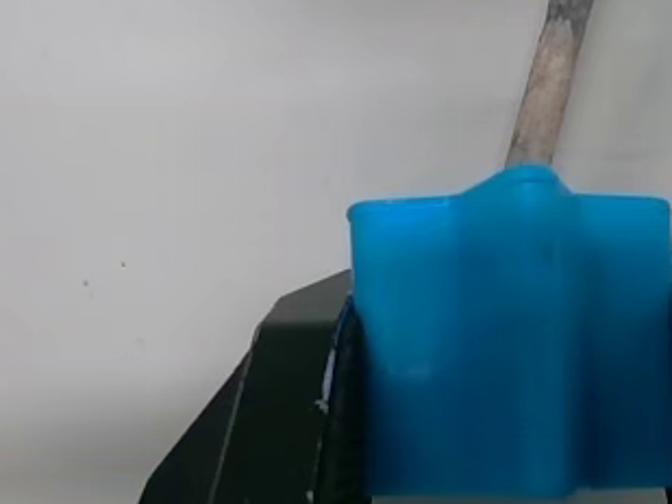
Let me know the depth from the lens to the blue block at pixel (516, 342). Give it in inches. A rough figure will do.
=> 3 inches.
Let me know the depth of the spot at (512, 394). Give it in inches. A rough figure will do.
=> 3 inches.
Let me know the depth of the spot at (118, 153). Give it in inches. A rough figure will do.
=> 4 inches.
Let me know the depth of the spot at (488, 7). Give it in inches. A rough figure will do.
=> 4 inches.
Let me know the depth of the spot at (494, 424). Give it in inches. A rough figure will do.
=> 3 inches.
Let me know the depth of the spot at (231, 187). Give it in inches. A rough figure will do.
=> 4 inches.
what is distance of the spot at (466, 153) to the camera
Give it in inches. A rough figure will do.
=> 4 inches.
